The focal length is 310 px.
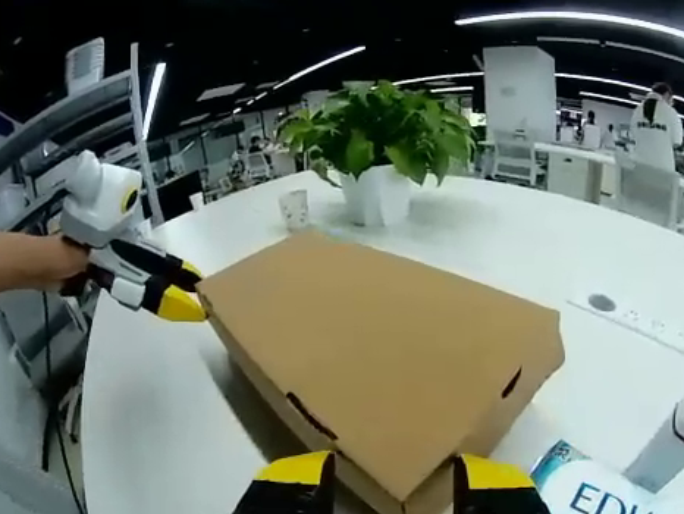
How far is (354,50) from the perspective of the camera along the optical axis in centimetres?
466.9

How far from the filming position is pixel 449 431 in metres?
0.104

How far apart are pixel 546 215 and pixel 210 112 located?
6.651 meters

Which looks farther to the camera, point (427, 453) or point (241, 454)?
point (241, 454)

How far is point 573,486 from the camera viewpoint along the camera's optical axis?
0.083 meters

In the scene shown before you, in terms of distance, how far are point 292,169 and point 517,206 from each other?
18.512 ft

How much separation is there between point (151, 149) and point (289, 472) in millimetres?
6772

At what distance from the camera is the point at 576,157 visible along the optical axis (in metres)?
2.155

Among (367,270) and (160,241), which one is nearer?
(367,270)

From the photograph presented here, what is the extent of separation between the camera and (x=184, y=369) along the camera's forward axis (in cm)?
32.1

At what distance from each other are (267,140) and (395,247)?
20.041ft

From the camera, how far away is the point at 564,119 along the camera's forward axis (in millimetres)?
4253

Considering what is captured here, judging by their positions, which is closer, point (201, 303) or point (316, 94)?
point (201, 303)

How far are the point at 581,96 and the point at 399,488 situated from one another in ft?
22.284

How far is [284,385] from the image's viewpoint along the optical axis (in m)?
0.149

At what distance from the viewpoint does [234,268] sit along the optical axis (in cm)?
31.2

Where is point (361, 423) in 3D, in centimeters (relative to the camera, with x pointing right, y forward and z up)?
(0.7, 11.8, -7.0)

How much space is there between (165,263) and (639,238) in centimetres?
84.1

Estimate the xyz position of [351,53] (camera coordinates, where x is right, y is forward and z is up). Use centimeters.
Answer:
(-0.7, 476.2, 372.1)

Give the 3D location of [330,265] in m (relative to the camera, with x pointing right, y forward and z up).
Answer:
(-0.010, 0.272, -0.007)

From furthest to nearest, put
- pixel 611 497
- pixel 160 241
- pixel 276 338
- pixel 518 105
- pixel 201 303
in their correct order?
1. pixel 518 105
2. pixel 160 241
3. pixel 201 303
4. pixel 276 338
5. pixel 611 497

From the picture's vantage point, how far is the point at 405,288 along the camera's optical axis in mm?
211

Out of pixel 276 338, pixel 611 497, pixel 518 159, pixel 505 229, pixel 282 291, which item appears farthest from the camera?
pixel 518 159
